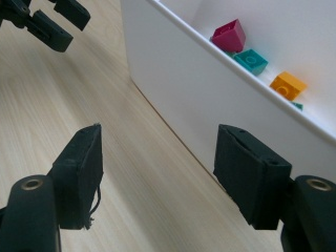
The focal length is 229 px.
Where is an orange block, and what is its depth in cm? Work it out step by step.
Location: (288, 85)
Edge pixels: (275, 76), (299, 93)
Size in pixels = sqrt((299 - 275)**2 + (93 - 76)**2) = 29 px
Physical size ~ 3.2 cm
Distance = focal length * physical size / size in pixels = 229 * 3.2 / 29 = 25.3 cm
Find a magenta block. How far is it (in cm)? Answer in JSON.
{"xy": [229, 36], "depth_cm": 28.6}
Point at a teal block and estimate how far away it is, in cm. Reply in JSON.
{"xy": [251, 60], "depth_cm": 30.3}
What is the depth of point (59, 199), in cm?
7.1
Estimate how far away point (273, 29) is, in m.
0.281
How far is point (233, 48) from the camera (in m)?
0.297
